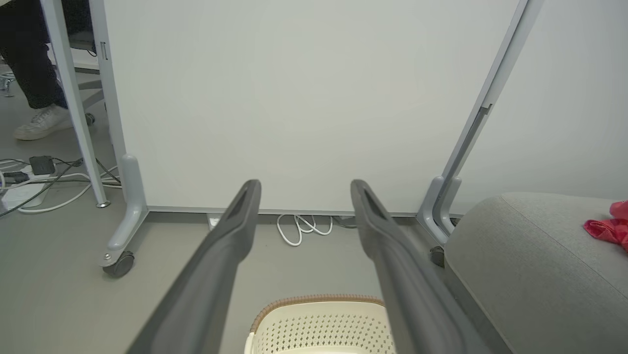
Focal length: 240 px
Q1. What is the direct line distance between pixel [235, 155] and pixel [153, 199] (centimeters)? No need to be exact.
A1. 28 centimetres

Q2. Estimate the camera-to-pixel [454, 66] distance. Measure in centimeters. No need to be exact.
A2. 64 centimetres

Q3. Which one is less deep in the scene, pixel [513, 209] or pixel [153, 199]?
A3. Pixel [513, 209]

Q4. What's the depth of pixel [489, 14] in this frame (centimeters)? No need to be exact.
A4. 59 centimetres

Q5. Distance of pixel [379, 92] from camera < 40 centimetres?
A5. No

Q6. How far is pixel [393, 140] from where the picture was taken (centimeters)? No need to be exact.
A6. 72 centimetres

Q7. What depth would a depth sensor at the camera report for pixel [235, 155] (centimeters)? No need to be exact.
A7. 66 centimetres

